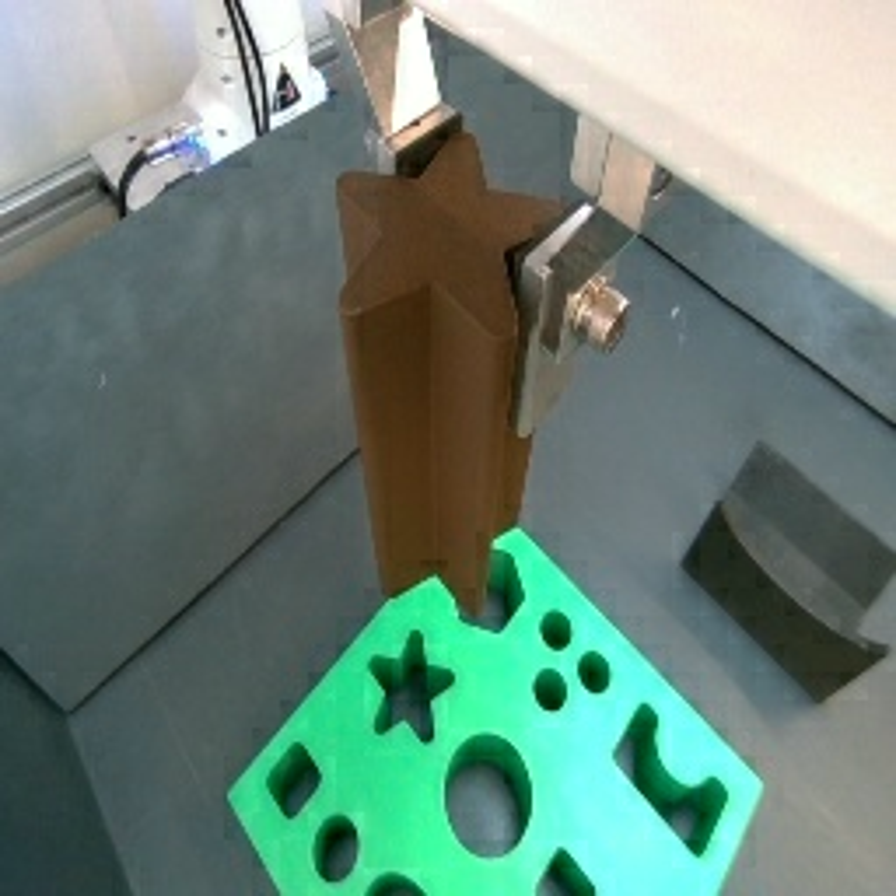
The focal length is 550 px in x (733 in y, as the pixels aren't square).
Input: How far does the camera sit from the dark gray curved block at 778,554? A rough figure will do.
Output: Roughly 420 mm
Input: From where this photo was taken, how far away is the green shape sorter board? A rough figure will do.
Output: Roughly 326 mm
